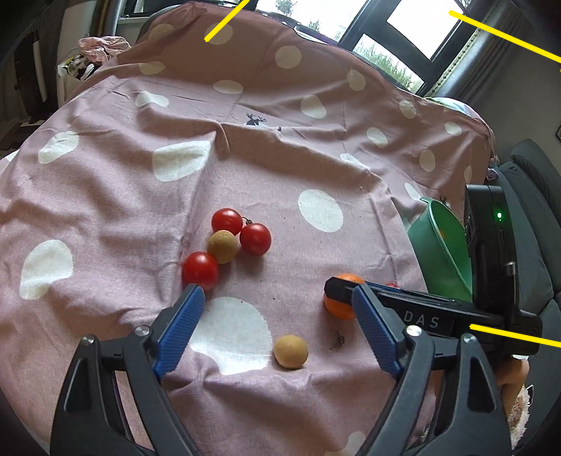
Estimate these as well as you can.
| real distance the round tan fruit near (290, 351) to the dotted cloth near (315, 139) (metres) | 0.349 |
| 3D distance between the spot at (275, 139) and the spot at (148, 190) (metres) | 0.179 |
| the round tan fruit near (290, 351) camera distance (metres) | 0.138 |
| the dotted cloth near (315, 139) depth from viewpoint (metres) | 0.372 |
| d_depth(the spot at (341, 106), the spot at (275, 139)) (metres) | 0.191 |
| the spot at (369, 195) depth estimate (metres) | 0.322 |
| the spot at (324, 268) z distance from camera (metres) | 0.221 |
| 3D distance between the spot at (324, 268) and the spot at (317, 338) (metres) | 0.075 |
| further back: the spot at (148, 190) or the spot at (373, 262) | spot at (373, 262) |
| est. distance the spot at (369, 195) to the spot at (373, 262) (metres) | 0.122 |
